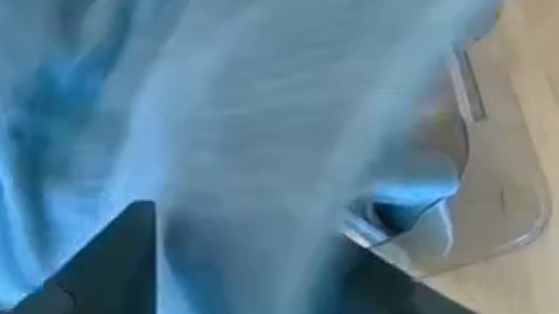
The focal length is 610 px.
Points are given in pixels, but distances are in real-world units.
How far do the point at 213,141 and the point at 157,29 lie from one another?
37 millimetres

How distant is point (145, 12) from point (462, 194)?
35.9 cm

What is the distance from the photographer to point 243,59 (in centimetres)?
13.3

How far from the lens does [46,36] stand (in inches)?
5.85

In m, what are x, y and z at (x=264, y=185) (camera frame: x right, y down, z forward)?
(-0.003, 0.005, 0.120)

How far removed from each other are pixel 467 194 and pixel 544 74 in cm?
9.6

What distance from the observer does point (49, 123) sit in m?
0.149

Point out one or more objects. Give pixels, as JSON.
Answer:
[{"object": "clear bin", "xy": [475, 200]}]

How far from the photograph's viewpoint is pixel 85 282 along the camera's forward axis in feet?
0.229

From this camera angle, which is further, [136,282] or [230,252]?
[230,252]

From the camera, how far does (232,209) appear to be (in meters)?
0.119

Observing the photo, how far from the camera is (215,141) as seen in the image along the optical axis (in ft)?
0.417

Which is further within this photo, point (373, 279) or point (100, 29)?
point (100, 29)

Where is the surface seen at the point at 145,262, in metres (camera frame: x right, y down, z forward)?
(-0.018, 0.014, 0.079)

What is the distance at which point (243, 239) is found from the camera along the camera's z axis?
0.381ft

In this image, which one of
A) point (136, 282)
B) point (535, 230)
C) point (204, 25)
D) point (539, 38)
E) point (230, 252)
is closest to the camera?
point (136, 282)

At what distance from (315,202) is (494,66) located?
1.319 ft

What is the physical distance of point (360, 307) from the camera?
0.251ft
